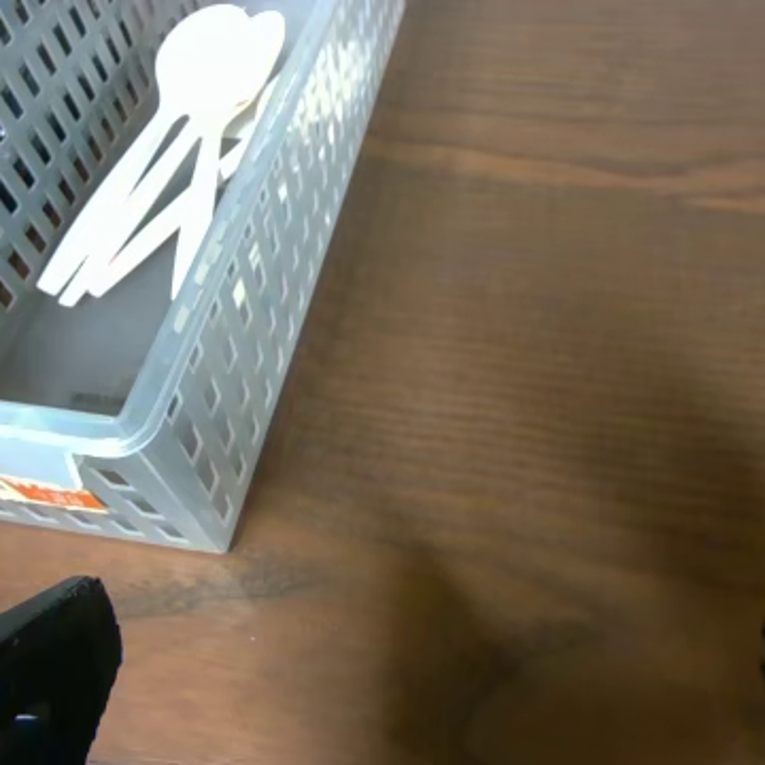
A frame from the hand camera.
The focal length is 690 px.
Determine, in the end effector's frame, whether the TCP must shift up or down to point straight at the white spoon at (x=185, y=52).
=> up
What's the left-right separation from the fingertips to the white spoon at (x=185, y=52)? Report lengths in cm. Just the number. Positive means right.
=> -11.2
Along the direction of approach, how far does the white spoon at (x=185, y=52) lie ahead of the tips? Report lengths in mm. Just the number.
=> 273
